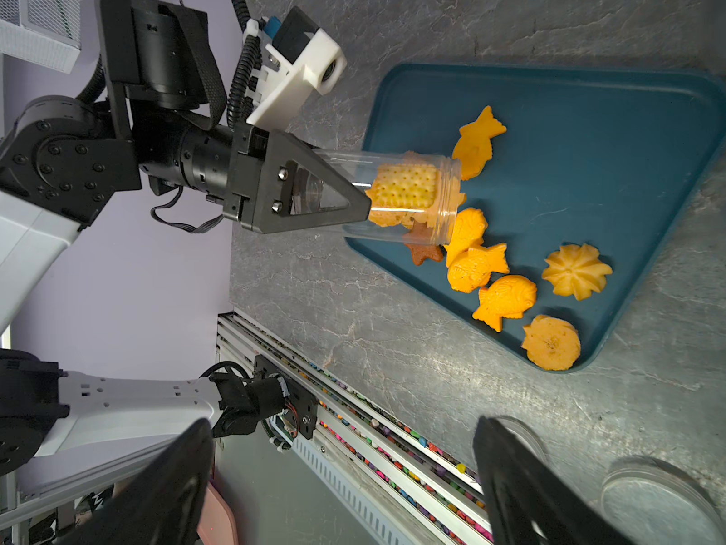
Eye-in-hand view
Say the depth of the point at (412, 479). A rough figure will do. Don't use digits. thirty-nine centimetres
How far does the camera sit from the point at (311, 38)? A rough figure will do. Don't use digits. twenty centimetres
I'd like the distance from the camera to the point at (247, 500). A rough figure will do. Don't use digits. sixty-nine centimetres
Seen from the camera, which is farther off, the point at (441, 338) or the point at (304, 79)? the point at (441, 338)
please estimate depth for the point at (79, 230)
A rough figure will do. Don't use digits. twenty centimetres
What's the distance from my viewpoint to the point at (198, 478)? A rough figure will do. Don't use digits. nine centimetres
